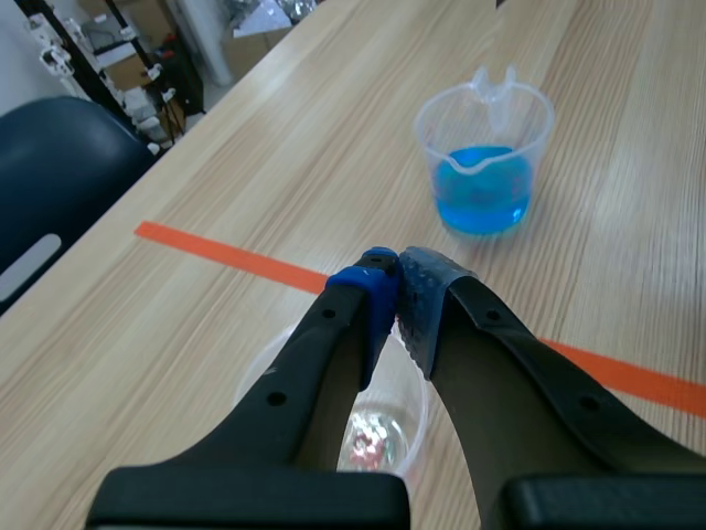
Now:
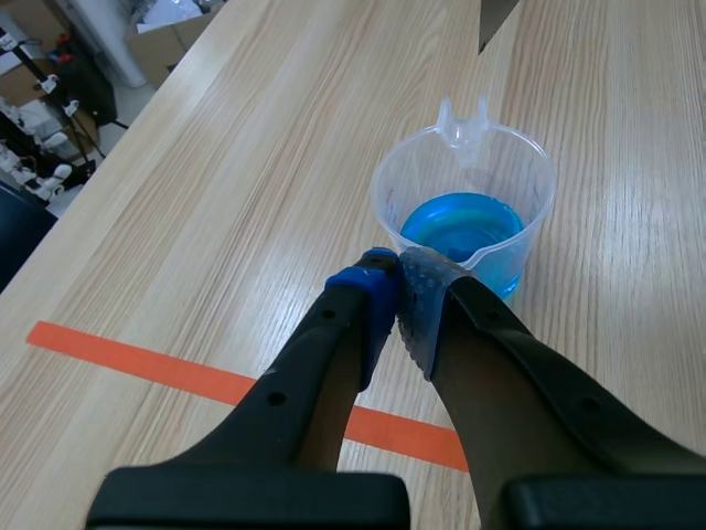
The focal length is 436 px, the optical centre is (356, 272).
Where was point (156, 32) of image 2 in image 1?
[248, 38]
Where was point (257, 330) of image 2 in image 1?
[312, 237]
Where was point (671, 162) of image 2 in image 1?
[673, 142]
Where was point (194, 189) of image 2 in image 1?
[275, 138]
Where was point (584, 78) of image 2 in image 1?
[613, 76]
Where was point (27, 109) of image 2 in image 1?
[130, 94]
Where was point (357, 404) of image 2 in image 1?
hidden
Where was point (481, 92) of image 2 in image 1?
[522, 82]
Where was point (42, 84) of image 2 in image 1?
[148, 71]
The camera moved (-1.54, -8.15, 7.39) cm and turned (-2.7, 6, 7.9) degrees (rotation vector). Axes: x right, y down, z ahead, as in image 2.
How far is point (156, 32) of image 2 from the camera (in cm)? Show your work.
Match in image 1: (248, 38)
Lens distortion: small
With the camera's turn undone = (248, 38) rotated by (2.7, -6, -7.9) degrees = (159, 23)
Parallax in y = 23 − 32 = -9 px, too small to triangulate
Estimated depth ≈ 189.4 cm
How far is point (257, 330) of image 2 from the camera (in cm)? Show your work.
Match in image 1: (312, 237)
Lens distortion: small
With the camera's turn undone = (312, 237) rotated by (2.7, -6, -7.9) degrees = (259, 225)
Parallax in y = 225 − 330 = -105 px
Pixels from centre = 225 − 272 = -47 px
Depth = (focal length × move down − pixels from centre × move ahead) ÷ parallax = (436 × (-8.15) − (-47) × 7.39) ÷ (-105) = (-3553.4 − (-347.33)) ÷ (-105) = -3206.07 ÷ (-105) = 30.5 cm
